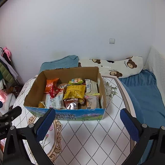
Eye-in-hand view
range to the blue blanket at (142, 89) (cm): 83
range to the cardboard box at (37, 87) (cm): 40
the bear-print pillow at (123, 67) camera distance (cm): 107
